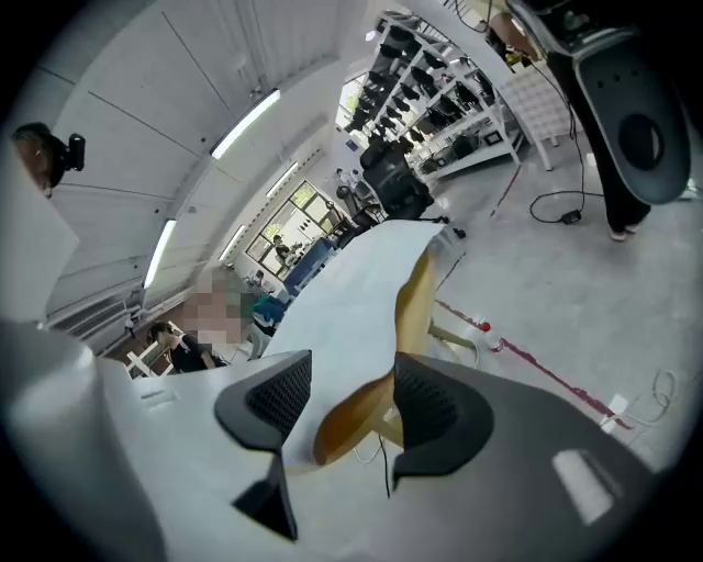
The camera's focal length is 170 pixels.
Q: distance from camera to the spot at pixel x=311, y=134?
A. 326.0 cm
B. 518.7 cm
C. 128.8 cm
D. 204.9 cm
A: A
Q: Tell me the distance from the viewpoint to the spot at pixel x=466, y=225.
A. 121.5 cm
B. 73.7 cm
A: A
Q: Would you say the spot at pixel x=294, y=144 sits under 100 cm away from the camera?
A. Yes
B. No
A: B
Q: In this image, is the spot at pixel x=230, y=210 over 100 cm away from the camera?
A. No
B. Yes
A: B
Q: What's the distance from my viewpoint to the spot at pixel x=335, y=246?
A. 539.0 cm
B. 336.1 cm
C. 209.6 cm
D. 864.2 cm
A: C
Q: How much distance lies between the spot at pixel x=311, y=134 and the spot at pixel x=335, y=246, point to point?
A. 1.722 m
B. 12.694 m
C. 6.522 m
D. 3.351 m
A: D
